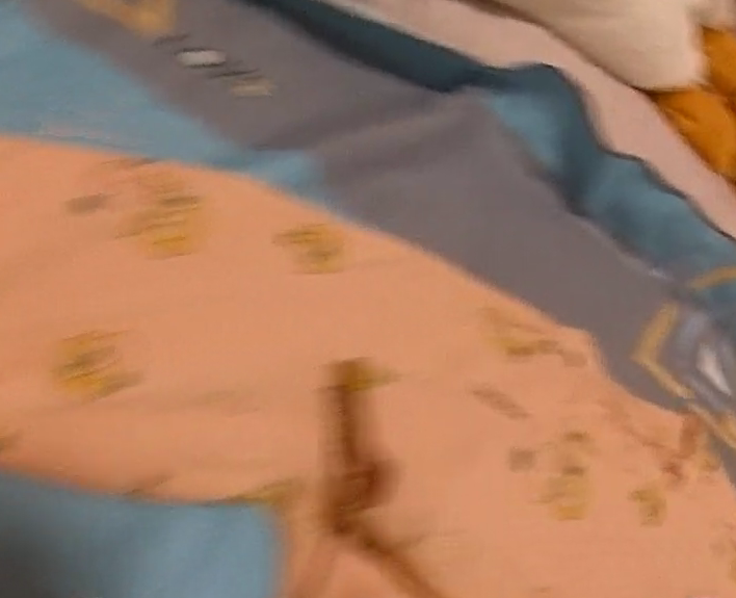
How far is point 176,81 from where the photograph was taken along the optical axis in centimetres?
30.1

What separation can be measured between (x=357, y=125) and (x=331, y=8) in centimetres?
10.2

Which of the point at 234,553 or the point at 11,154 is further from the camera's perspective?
the point at 11,154

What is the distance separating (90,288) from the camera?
0.207 metres

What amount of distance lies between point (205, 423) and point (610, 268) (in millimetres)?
338

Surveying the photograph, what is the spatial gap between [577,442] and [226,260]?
0.634 feet

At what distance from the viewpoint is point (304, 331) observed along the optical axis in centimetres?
24.7

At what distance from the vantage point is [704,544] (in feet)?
1.072

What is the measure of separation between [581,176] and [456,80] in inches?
4.42

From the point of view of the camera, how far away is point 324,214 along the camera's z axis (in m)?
0.288

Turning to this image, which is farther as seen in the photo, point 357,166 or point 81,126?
point 357,166

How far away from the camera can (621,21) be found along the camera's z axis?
451 millimetres

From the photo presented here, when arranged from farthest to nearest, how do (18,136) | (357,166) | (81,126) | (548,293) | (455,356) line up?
(548,293), (357,166), (455,356), (81,126), (18,136)

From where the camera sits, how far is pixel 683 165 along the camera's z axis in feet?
1.485

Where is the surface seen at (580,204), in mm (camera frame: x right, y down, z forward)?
(154, -73, 451)

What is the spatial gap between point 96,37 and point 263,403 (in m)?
0.212

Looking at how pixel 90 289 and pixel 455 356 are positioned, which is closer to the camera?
pixel 90 289

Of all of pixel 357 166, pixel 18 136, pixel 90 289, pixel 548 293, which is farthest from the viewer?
pixel 548 293

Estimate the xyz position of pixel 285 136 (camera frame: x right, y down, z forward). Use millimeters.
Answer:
(-41, -82, 315)

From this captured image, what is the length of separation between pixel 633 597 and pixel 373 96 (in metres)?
0.322

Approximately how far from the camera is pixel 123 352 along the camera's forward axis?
201 mm

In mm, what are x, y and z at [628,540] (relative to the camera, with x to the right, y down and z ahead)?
(133, 119, 290)

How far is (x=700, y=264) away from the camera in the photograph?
0.461m
